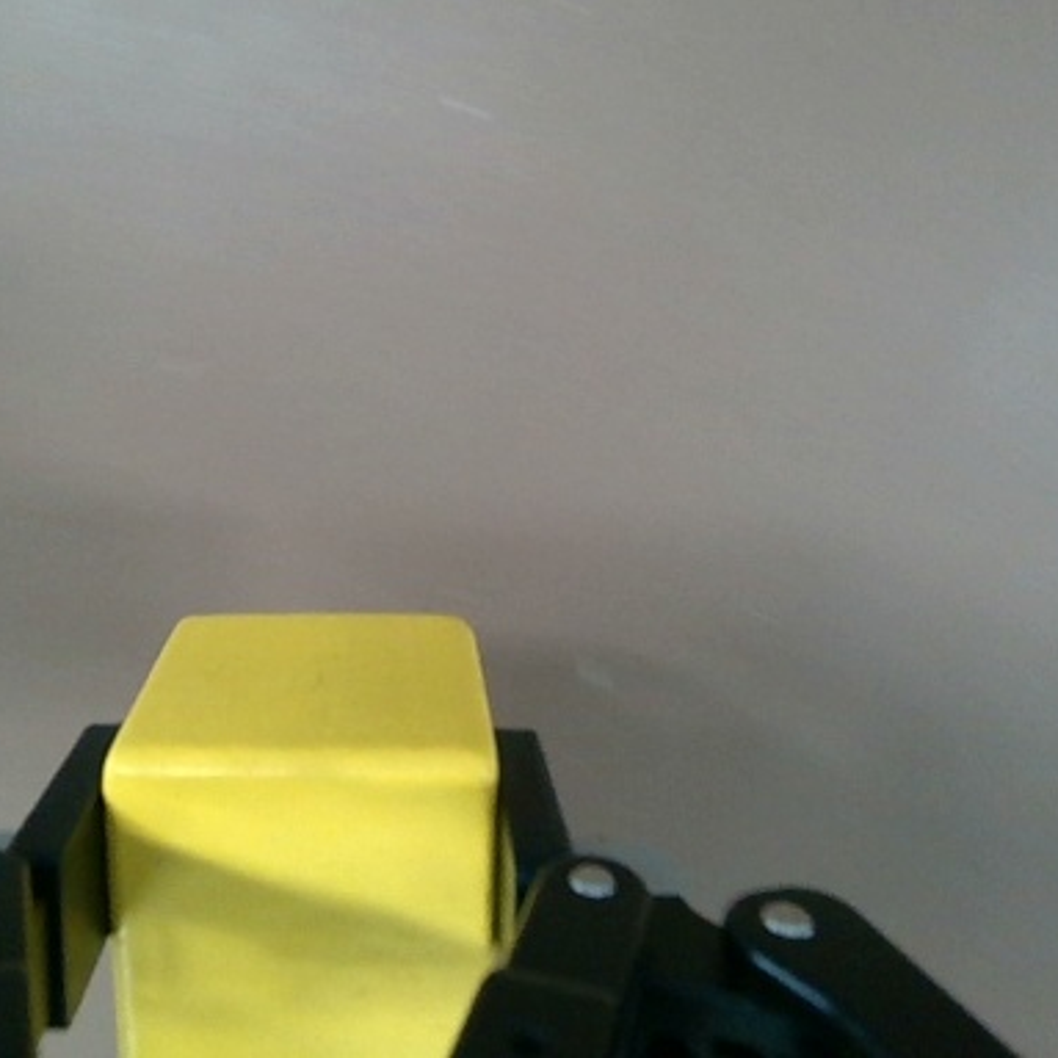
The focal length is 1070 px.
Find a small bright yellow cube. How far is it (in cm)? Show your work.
Pixel: (299, 794)
Endpoints: (106, 835), (504, 835)
Apparent size = 504 - 106 = 398 px
Physical size ≈ 4.9 cm
Distance from the camera = focal length · physical size / apparent size = 1070 · 4.9 / 398 = 13.2 cm
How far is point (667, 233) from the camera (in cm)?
25.9
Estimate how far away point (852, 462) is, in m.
0.259
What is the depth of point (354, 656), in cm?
16.2
